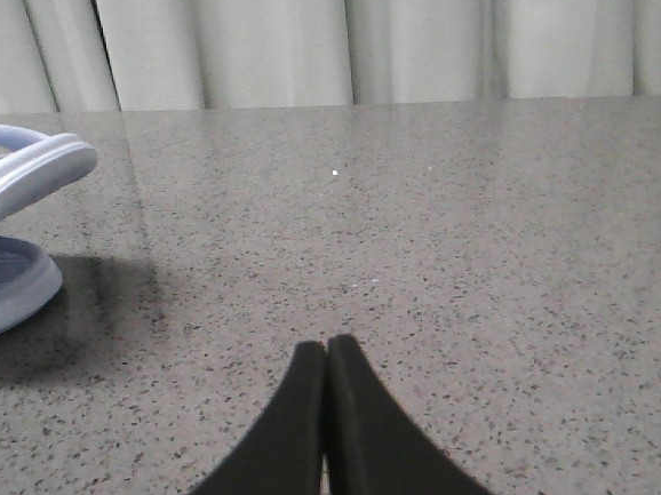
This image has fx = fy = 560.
**Who's closer to the camera, the spot at (x=161, y=372) or the spot at (x=654, y=18)?**
the spot at (x=161, y=372)

**Which is at less depth: the spot at (x=451, y=384) or the spot at (x=580, y=221)?**
the spot at (x=451, y=384)

**Estimate the distance between the camera and the spot at (x=469, y=196).**
0.382 m

**Which lies at the greater depth: the spot at (x=563, y=401) or the spot at (x=204, y=206)?**
the spot at (x=204, y=206)

**Tell me the distance between the spot at (x=563, y=401) and the spot at (x=161, y=372).**
0.160 m

